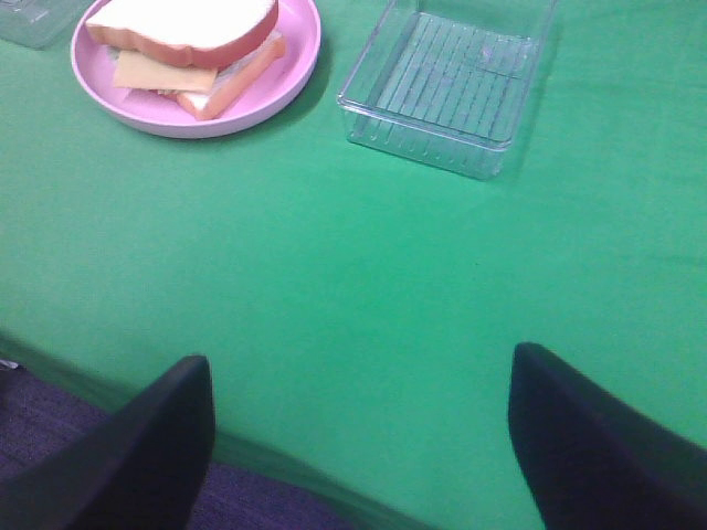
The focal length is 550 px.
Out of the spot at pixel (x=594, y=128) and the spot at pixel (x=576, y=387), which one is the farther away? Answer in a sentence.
Of the two, the spot at pixel (x=594, y=128) and the spot at pixel (x=576, y=387), the farther is the spot at pixel (x=594, y=128).

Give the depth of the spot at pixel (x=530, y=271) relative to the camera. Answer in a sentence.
By my estimate, the spot at pixel (x=530, y=271) is 390 millimetres from the camera.

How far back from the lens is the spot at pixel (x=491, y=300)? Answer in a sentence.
The distance between the camera and the spot at pixel (x=491, y=300) comes out to 378 millimetres.

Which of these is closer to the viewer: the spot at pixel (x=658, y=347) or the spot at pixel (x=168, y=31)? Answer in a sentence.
Of the spot at pixel (x=658, y=347) and the spot at pixel (x=168, y=31), the camera is closer to the spot at pixel (x=658, y=347).

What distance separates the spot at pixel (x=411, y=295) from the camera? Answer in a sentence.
From the lens, the spot at pixel (x=411, y=295) is about 380 millimetres away.

